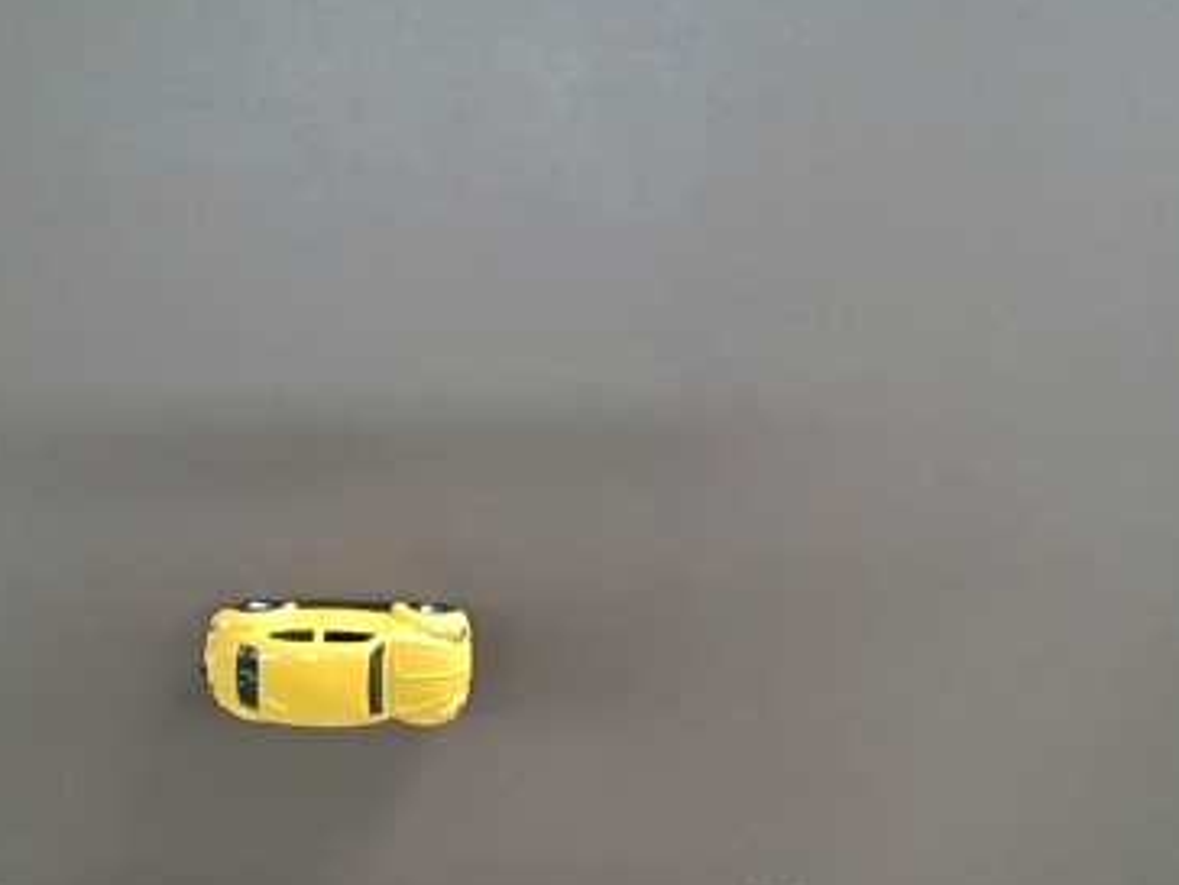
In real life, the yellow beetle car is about 4 inches long.
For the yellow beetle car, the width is 2 inches.
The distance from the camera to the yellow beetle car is 19 inches.
